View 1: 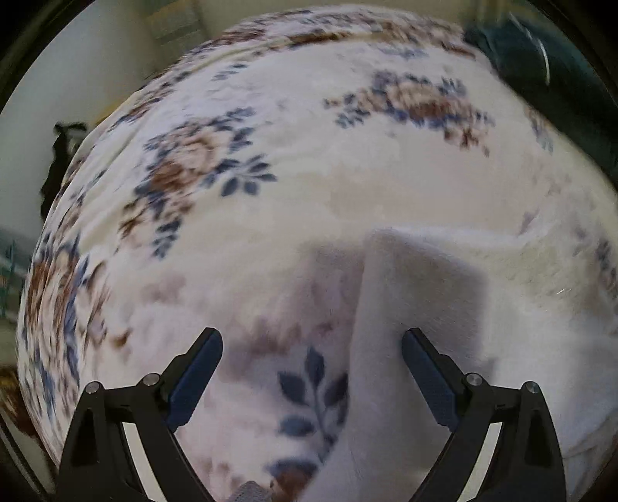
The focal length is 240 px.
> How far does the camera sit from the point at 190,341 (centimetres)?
15.6 cm from the camera.
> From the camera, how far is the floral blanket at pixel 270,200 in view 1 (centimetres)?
I'd say 19.7 cm.
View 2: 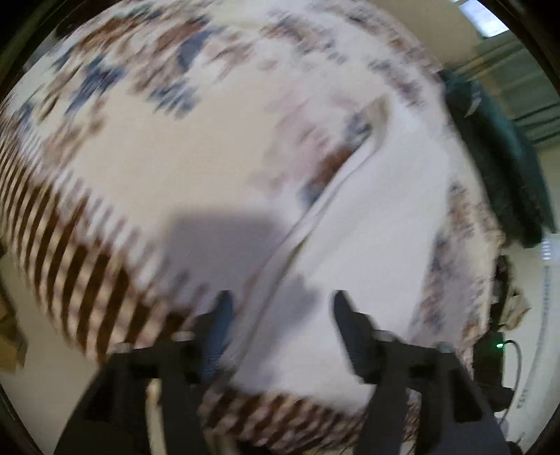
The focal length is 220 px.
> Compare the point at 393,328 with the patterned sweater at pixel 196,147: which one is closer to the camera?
The patterned sweater at pixel 196,147, by the look of it.
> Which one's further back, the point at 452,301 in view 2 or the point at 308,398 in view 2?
The point at 452,301 in view 2 is farther.
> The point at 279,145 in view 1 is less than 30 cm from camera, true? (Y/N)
Y
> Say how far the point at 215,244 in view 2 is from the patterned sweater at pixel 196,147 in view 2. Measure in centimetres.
10.3 cm
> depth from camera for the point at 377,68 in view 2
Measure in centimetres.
38.9 cm, roughly.
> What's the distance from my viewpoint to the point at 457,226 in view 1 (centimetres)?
17.1 cm.
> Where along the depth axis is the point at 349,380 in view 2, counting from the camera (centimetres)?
Depth: 22.2 cm.
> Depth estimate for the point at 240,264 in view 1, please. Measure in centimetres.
Around 17.7 cm.
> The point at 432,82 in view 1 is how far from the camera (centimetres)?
About 26.3 cm from the camera.
